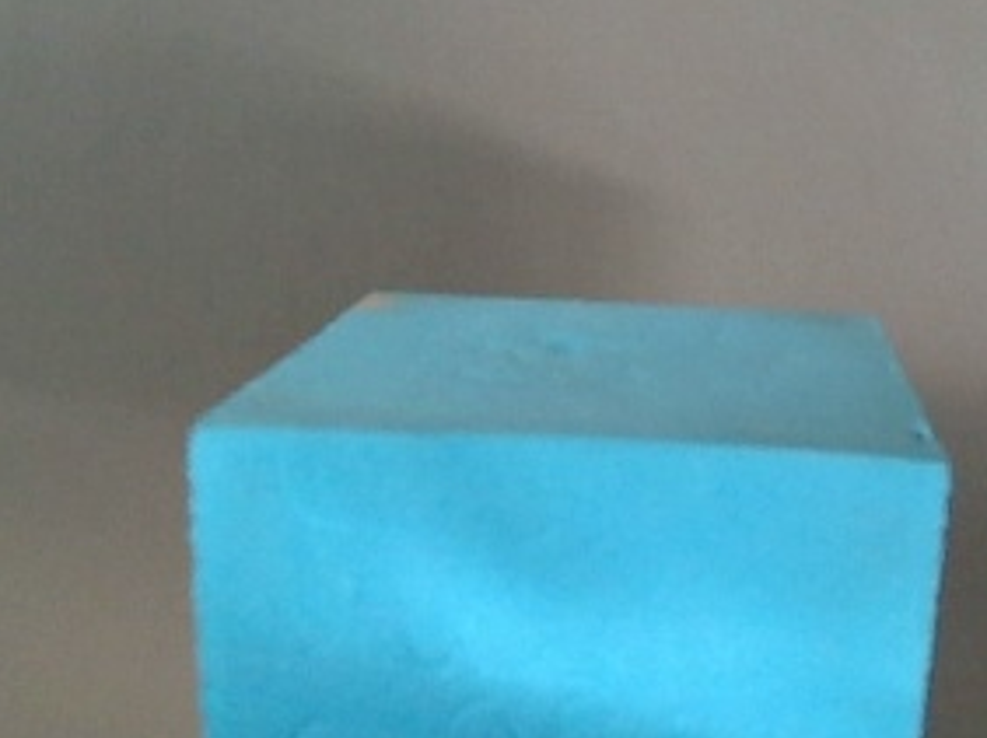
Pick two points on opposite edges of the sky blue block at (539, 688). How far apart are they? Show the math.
True size ~ 5.9 cm
Edge pixels: (199, 669), (922, 710)
Apparent size = sqrt((922 - 199)**2 + (710 - 669)**2) = 724 px
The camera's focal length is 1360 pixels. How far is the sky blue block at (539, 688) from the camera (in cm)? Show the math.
Distance = focal length * true size / apparent size = 1360 * 5.9 / 724 = 11.1 cm
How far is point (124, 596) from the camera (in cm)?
26.9
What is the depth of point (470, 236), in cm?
24.9
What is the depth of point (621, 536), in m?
0.106
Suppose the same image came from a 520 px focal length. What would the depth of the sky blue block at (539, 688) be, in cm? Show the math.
Distance = focal length * true size / apparent size = 520 * 5.9 / 724 = 4.2 cm
